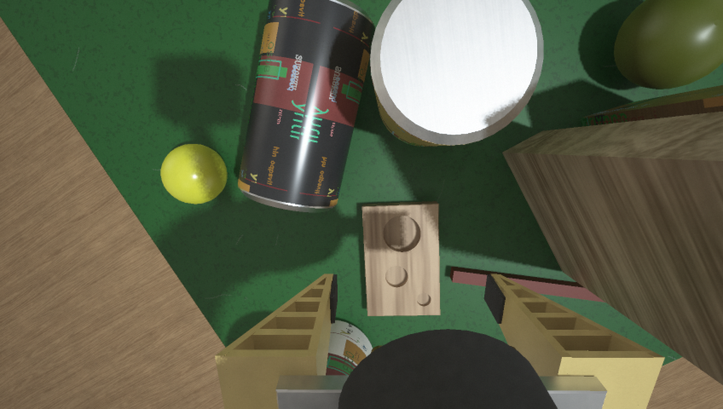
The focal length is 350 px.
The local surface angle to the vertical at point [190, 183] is 66°.
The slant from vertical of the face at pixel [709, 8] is 73°.
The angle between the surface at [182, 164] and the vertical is 68°.
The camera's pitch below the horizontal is 80°.
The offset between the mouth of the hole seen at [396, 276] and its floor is 0.2 in.
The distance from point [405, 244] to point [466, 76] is 6.1 in.
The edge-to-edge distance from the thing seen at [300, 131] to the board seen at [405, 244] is 0.8 in.
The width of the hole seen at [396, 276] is 0.7 in.
